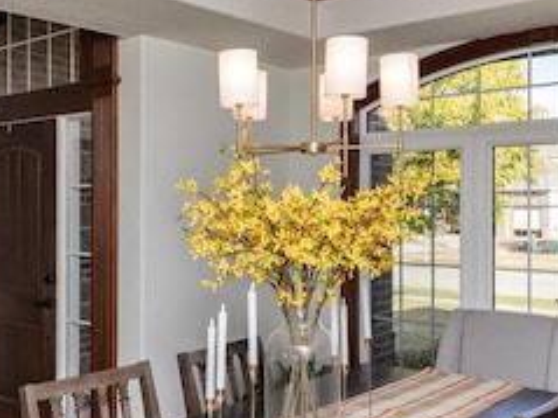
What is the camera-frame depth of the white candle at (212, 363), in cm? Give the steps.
Edges: (211, 316), (211, 410)
Physical size parallel to the image plane ≈ 23.3 cm
Size in the image = 410 − 316 = 94 px
Focal length ≈ 780 px
Distance = focal length × physical size ÷ size in the image = 780 × 23.3 ÷ 94 = 193.3 cm
